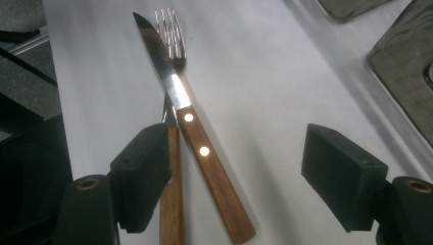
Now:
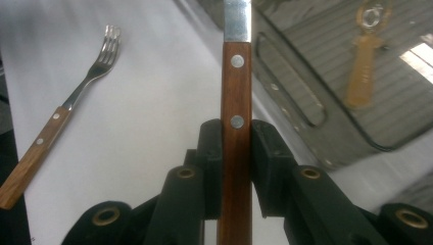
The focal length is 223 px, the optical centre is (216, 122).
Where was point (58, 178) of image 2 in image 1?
hidden
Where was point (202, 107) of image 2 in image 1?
hidden
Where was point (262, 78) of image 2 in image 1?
[415, 100]
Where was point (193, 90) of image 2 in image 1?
[299, 106]
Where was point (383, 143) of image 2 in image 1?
out of view
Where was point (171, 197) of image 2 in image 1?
on the gripper
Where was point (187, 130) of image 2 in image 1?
[293, 163]
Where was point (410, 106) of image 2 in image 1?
out of view
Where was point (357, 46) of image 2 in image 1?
out of view
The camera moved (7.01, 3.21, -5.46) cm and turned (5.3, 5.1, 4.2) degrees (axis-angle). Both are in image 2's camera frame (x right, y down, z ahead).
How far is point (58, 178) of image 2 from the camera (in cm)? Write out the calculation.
Same point in image 1: hidden, so can't triangulate
Depth ≈ 20.2 cm
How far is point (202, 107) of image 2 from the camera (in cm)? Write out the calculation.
Same point in image 1: hidden, so can't triangulate
Depth ≈ 21.8 cm
